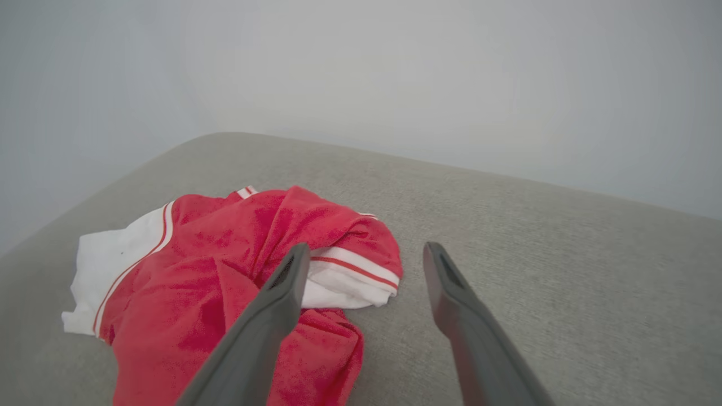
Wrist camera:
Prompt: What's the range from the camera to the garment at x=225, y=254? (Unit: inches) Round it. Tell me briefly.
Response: About 8 in.

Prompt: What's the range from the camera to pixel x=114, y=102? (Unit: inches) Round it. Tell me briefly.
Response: About 28 in.

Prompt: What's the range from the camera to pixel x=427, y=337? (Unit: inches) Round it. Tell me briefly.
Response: About 8 in.

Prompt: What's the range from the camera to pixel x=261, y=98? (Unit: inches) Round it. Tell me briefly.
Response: About 25 in.

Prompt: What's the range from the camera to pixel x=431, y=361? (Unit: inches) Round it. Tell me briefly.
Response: About 7 in.

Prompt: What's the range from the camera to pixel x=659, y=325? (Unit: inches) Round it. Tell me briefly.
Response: About 7 in.

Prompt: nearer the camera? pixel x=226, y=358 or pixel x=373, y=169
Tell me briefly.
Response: Pixel x=226, y=358 is closer.

